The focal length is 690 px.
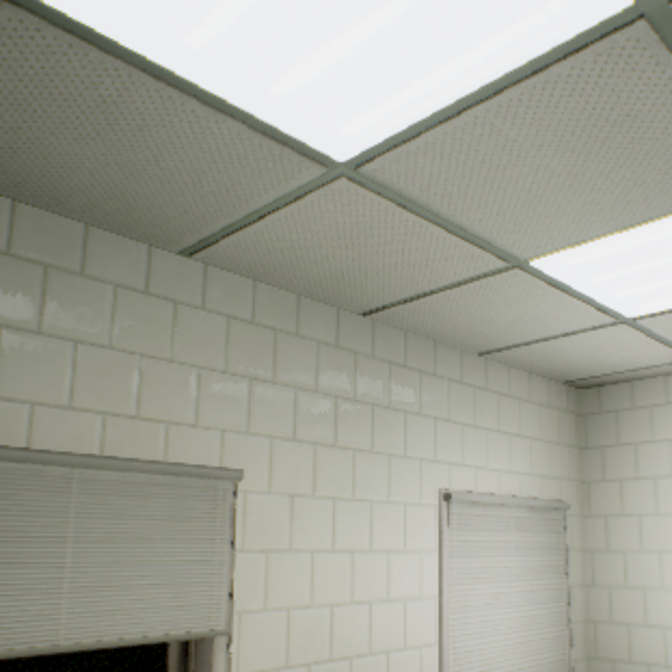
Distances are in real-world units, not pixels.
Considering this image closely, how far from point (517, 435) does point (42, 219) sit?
303 centimetres

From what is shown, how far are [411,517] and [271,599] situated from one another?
3.22ft

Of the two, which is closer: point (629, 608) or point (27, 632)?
point (27, 632)

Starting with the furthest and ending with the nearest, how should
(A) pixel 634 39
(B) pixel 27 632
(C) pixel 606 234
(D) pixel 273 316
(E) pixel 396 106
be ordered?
(D) pixel 273 316 → (C) pixel 606 234 → (B) pixel 27 632 → (E) pixel 396 106 → (A) pixel 634 39

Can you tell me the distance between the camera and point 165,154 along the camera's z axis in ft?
7.36

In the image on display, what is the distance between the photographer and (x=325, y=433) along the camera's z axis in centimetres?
331

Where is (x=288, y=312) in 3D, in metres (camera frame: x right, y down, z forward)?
(-0.21, -0.09, 3.32)

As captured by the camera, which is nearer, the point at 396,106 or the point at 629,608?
the point at 396,106

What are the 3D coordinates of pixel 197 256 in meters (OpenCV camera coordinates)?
(-0.55, -0.31, 2.96)

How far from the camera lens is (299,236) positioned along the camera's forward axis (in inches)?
108

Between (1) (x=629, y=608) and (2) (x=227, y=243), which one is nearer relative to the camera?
(2) (x=227, y=243)

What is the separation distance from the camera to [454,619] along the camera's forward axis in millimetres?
3584

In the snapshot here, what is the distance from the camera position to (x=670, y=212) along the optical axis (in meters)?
2.44

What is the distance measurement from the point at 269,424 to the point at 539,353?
1884mm

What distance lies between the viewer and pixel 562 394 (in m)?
4.90

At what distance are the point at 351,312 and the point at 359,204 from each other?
113cm

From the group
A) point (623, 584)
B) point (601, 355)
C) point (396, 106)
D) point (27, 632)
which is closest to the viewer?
point (396, 106)

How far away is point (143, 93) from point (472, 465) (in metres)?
2.81

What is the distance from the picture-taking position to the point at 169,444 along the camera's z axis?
2.77 metres

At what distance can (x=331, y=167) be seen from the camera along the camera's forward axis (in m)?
2.29

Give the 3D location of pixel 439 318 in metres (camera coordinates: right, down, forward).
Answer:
(0.55, -0.08, 3.60)

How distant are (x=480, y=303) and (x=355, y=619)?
1.64 m

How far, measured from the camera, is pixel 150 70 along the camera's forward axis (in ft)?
6.23
